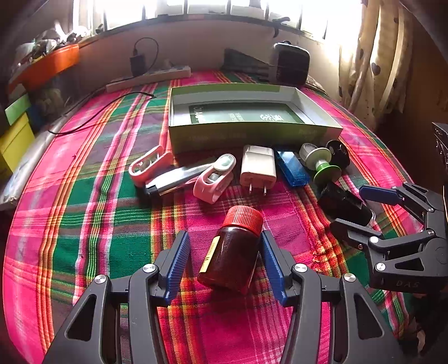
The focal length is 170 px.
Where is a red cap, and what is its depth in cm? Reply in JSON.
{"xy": [243, 219], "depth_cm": 10.9}
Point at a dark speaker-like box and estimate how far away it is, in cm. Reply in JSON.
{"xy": [291, 64], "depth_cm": 34.6}
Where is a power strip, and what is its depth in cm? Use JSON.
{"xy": [148, 77], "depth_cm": 37.5}
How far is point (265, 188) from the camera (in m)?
0.157
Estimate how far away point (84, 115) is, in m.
0.273
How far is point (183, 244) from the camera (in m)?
0.103
